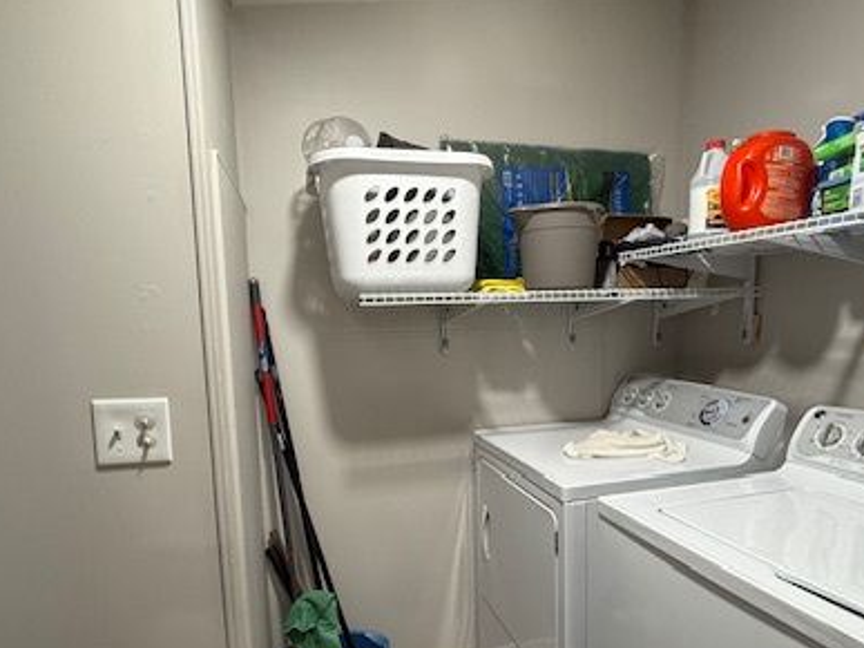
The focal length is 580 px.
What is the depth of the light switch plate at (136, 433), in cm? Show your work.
Endpoints: (92, 433), (172, 433)
True size ≈ 15.5 cm
Size in the image = 172 − 92 = 80 px
Distance = focal length × true size ÷ size in the image = 580 × 15.5 ÷ 80 = 112.4 cm
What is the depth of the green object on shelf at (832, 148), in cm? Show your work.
Endpoints: (813, 156), (856, 139)
True size ≈ 10.2 cm
Size in the image = √((856 − 813)² + (156 − 139)²) = 46 px
Distance = focal length × true size ÷ size in the image = 580 × 10.2 ÷ 46 = 128.6 cm
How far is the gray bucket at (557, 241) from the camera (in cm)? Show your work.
Endpoints: (510, 213), (605, 213)
True size ≈ 29.5 cm
Size in the image = 605 − 510 = 95 px
Distance = focal length × true size ÷ size in the image = 580 × 29.5 ÷ 95 = 180.1 cm
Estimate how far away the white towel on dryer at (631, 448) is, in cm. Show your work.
Endpoints: (565, 444), (685, 448)
True size ≈ 35.3 cm
Size in the image = √((685 − 565)² + (448 − 444)²) = 120 px
Distance = focal length × true size ÷ size in the image = 580 × 35.3 ÷ 120 = 170.6 cm
